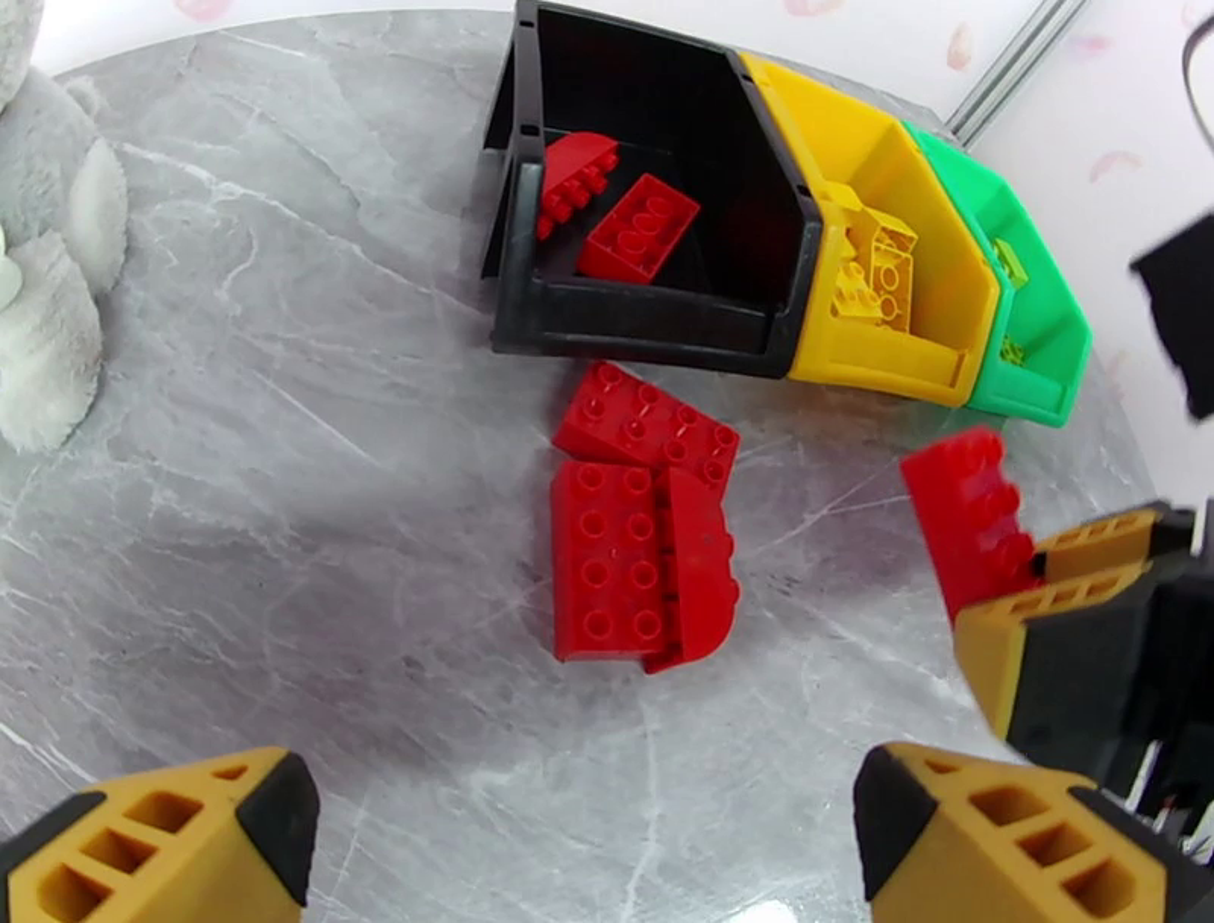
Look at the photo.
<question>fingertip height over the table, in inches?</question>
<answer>The tips are 4.3 inches up.</answer>
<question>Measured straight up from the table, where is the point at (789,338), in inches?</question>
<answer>Its height is 1.6 inches.</answer>
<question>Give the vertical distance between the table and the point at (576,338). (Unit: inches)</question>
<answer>It's 1.2 inches up.</answer>
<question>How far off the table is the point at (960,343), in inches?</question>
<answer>Its height is 1.8 inches.</answer>
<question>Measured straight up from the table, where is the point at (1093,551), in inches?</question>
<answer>It's 4.6 inches up.</answer>
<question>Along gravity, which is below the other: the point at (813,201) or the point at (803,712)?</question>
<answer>It's the point at (803,712).</answer>
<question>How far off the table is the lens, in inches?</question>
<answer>The camera is at 8.1 inches.</answer>
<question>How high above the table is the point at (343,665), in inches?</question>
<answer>Its height is 0.0 inches.</answer>
